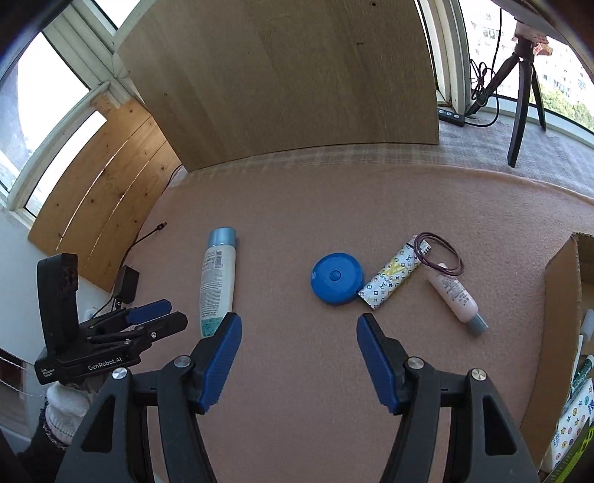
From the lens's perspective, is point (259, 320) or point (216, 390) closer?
point (216, 390)

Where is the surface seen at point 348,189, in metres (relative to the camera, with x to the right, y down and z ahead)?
(0.062, -0.084, 0.271)

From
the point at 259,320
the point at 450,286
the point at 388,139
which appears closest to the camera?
the point at 450,286

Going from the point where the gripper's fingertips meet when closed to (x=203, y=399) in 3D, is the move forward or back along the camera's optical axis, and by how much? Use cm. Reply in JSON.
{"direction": "back", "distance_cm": 6.9}

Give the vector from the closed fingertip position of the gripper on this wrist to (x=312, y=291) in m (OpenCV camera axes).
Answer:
(0.013, -0.003, 0.098)

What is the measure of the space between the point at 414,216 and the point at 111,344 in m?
0.308

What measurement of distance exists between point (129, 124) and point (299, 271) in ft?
1.958

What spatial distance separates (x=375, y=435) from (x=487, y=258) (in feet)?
0.618

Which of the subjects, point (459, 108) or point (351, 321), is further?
point (459, 108)

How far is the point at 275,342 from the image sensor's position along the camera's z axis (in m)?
0.216

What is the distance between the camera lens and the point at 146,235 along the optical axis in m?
0.428

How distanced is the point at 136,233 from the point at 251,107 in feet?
1.386

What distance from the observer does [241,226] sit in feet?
1.043

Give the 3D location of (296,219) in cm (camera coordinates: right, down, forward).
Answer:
(-0.2, -4.8, 28.1)

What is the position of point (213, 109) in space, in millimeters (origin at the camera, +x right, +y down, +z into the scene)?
(-156, -273, 335)

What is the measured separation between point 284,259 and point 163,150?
536mm

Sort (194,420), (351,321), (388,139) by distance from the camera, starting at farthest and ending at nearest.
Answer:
1. (388,139)
2. (351,321)
3. (194,420)

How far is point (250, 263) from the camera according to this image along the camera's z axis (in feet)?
0.911

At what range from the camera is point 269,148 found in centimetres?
37.7

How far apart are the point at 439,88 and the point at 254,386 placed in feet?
1.749

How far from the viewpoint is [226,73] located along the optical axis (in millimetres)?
266

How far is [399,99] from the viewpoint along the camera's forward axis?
22.3 cm

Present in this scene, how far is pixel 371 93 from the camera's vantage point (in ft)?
0.763

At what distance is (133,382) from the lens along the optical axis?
0.060 metres

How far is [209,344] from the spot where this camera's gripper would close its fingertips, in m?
0.058

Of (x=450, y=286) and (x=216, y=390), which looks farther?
(x=450, y=286)

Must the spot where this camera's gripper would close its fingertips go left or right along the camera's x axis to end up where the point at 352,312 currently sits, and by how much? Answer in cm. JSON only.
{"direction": "right", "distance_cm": 4.8}
